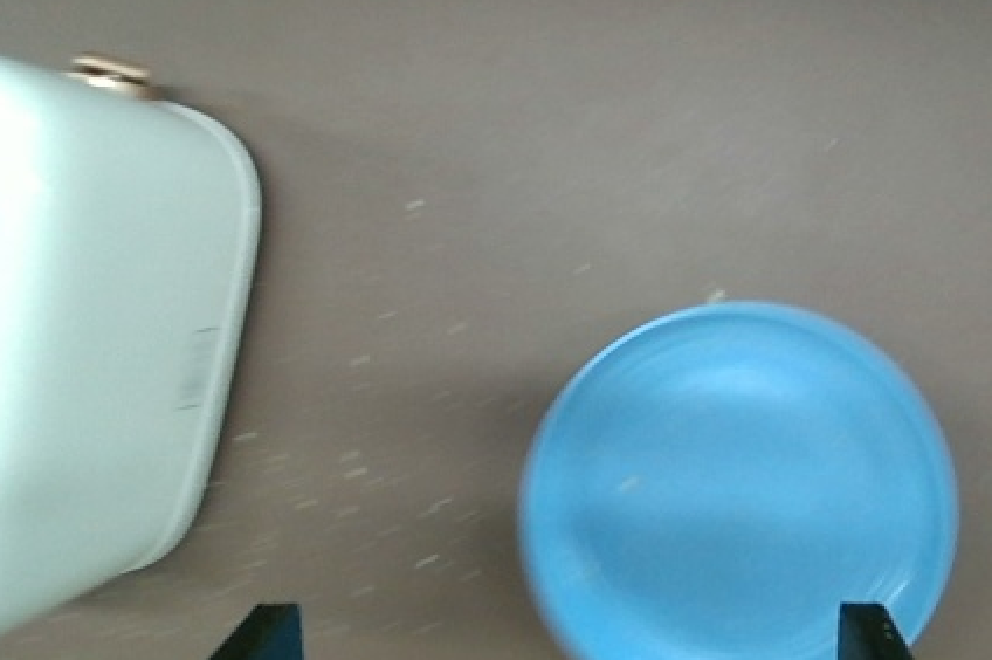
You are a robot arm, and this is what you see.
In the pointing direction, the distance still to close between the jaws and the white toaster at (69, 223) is 15.2 cm.
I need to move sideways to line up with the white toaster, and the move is 18.3 cm to the left.
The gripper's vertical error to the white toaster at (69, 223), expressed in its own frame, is 6.9 cm up.
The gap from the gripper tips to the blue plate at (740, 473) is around 28.2 cm.
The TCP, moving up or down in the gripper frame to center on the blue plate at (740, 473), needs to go 5.5 cm down.
